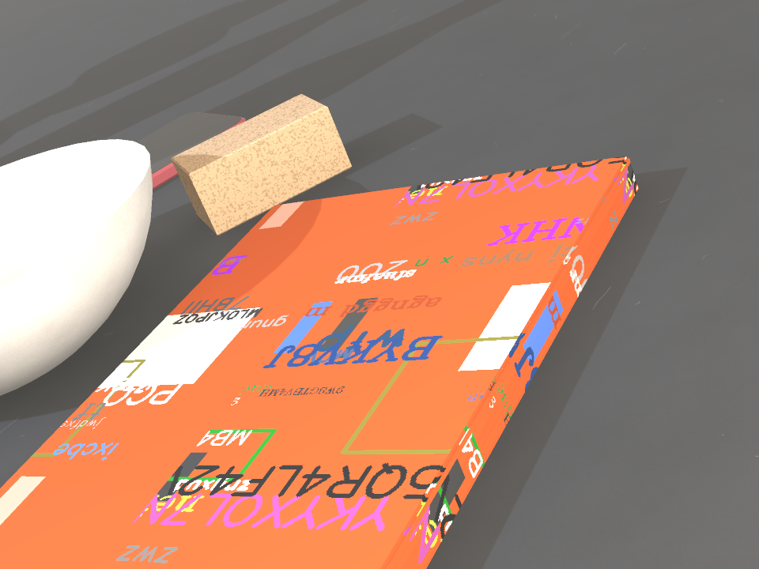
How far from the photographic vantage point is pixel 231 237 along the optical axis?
608mm

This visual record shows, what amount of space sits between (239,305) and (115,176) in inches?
5.64

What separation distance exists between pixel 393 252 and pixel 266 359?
0.071 m

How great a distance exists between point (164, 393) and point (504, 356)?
5.19 inches

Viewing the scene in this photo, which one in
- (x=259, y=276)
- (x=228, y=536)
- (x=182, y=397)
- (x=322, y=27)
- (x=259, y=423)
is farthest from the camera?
(x=322, y=27)

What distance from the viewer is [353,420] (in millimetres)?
393

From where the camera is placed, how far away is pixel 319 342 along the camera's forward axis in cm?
44.7

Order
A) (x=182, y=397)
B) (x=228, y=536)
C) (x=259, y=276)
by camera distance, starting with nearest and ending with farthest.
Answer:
(x=228, y=536), (x=182, y=397), (x=259, y=276)

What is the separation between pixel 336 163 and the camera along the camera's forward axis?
62.7 centimetres

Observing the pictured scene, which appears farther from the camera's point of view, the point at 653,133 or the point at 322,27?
the point at 322,27

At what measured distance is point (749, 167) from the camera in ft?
1.567

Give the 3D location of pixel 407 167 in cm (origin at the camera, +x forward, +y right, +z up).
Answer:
(60.4, 1.3, 5.5)

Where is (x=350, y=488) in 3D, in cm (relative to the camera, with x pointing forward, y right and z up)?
(36.1, -0.8, -5.8)

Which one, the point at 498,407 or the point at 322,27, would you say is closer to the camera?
the point at 498,407

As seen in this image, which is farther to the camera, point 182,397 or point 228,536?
point 182,397

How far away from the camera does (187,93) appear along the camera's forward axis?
2.868ft

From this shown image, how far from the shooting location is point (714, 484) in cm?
33.0

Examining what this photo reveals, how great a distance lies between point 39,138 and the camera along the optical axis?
0.914 meters

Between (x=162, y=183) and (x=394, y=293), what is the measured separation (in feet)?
0.965

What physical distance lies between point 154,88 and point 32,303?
1.498 feet

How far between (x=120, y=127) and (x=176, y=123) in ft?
0.293

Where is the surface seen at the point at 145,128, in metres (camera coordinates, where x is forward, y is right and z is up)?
(0.835, -0.153, 0.102)

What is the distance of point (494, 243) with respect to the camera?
0.465 m
